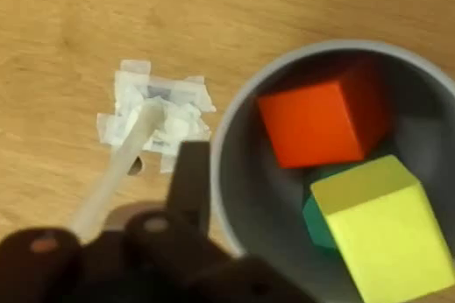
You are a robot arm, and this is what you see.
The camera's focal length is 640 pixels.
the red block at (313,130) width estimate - 3.0 cm
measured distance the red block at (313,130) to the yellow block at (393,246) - 4.5 cm
